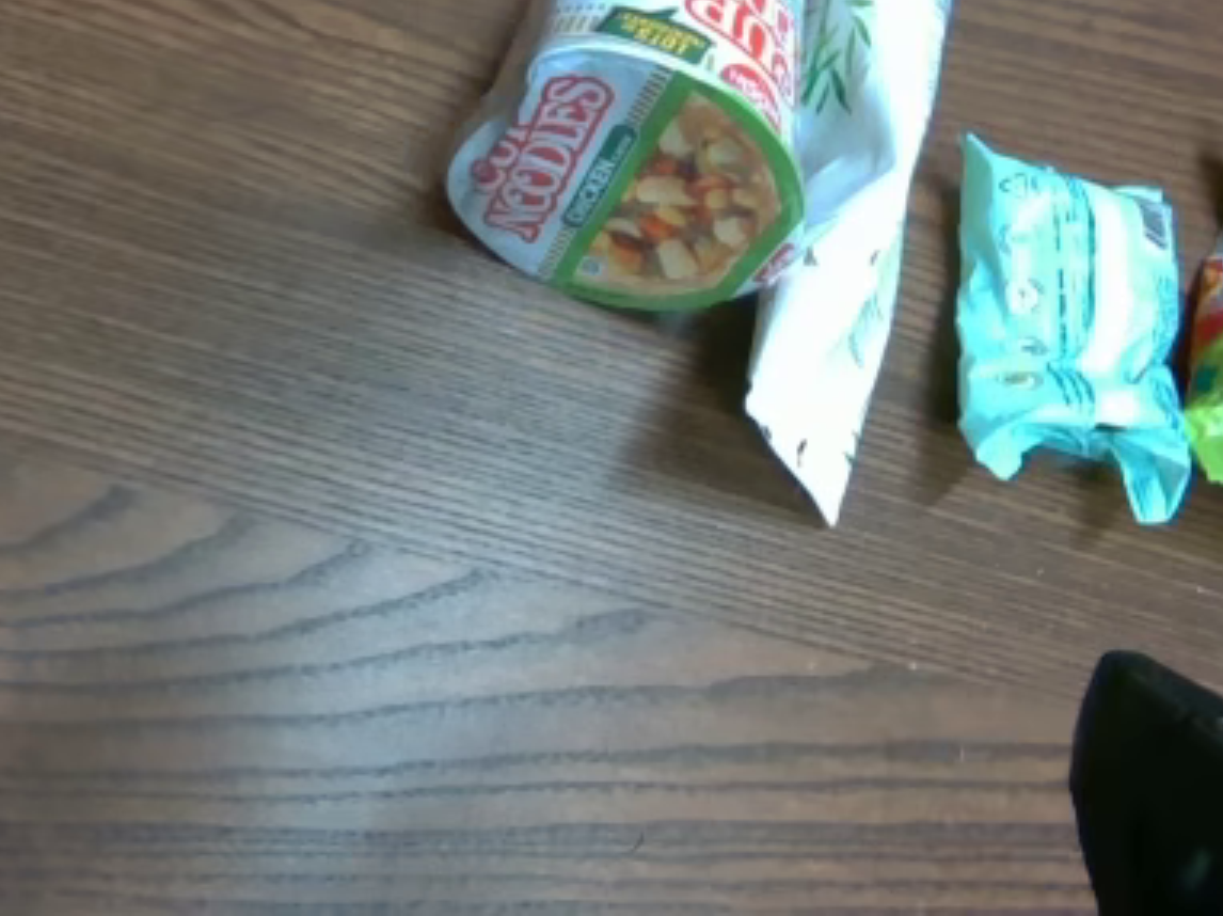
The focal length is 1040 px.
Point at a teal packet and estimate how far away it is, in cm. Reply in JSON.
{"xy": [1070, 280], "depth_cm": 32.1}
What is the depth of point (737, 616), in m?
0.293
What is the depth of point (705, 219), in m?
0.267
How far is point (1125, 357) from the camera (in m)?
0.314
